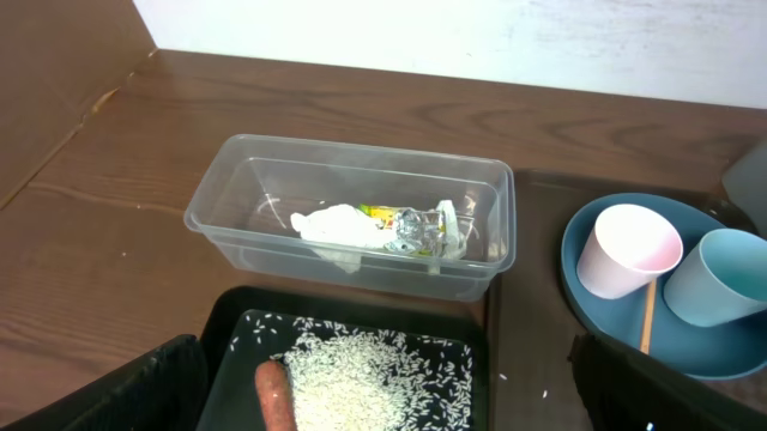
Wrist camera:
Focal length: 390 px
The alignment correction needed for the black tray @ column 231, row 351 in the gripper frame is 15.7 centimeters left and 22.4 centimeters down.
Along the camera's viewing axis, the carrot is 34.4 centimeters out.
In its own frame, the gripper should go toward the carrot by 9.9 centimeters left and 22.3 centimeters down.
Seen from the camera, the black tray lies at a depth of 39.3 centimeters.
